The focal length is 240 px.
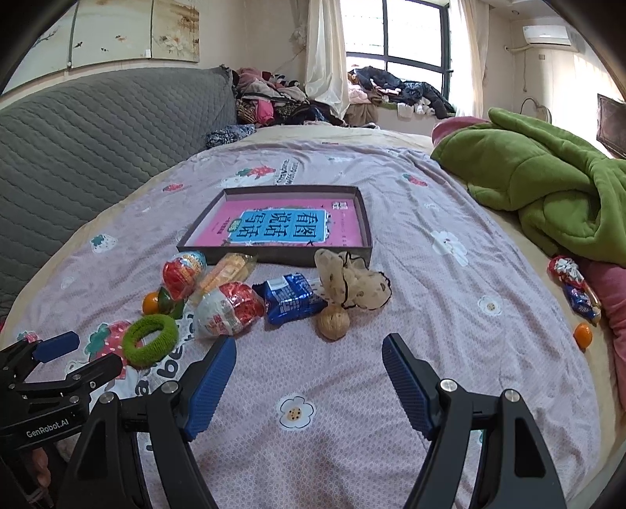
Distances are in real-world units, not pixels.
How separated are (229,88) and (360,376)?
6.233 ft

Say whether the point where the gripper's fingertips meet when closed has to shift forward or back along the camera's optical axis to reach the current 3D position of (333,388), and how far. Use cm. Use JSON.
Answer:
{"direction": "forward", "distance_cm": 6.6}

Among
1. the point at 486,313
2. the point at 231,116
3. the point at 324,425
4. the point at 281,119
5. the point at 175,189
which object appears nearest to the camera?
the point at 324,425

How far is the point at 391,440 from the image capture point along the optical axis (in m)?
0.155

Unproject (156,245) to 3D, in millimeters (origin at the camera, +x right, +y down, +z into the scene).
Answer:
(-281, -51, 370)

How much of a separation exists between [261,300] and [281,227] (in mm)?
191

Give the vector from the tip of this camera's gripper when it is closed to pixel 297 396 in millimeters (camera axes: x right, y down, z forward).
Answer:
(-12, 69, 60)

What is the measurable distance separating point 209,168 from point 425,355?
802mm

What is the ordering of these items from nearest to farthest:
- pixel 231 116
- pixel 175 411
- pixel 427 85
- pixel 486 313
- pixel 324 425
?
1. pixel 175 411
2. pixel 324 425
3. pixel 486 313
4. pixel 231 116
5. pixel 427 85

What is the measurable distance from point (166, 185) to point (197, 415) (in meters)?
0.786

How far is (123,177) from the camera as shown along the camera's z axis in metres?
0.649

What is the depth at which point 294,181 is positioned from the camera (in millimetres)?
583

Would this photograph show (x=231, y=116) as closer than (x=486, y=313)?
No

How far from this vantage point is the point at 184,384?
7.3cm

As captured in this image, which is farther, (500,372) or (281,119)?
(281,119)

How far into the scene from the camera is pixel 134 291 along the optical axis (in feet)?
0.957

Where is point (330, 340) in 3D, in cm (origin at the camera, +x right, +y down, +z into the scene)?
(2.0, 6.7, 23.8)

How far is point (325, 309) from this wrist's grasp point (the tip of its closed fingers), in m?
0.119

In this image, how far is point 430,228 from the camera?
1.318ft

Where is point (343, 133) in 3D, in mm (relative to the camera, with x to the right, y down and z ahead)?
(189, -808, 1211)

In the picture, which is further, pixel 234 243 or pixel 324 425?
pixel 234 243

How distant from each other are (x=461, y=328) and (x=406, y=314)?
7.0 cm

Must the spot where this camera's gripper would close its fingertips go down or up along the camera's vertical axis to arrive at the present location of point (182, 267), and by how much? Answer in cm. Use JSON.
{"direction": "up", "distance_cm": 4.4}

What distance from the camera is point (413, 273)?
0.314 meters

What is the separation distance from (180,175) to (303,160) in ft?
1.397

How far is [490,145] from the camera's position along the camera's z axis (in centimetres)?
47.3

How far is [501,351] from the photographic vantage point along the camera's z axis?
0.655 feet
